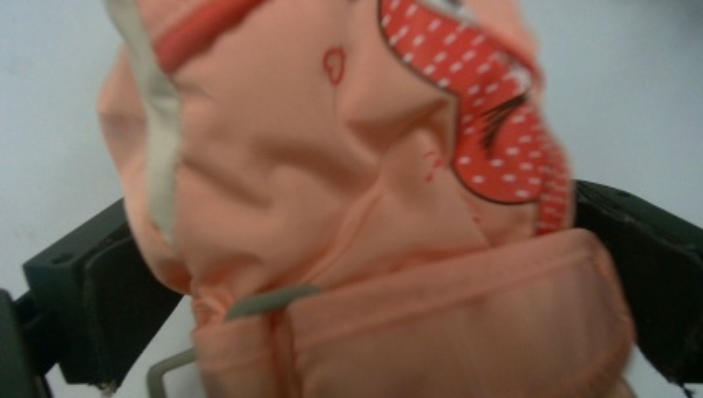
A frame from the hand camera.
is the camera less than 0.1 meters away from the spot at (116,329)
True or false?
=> true
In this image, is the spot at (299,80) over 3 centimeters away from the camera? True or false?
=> true
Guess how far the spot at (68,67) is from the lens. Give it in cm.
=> From where the picture was taken, the spot at (68,67) is about 14.1 centimeters away.
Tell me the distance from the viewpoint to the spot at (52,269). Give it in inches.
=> The camera is separated from the spot at (52,269) by 2.4 inches.
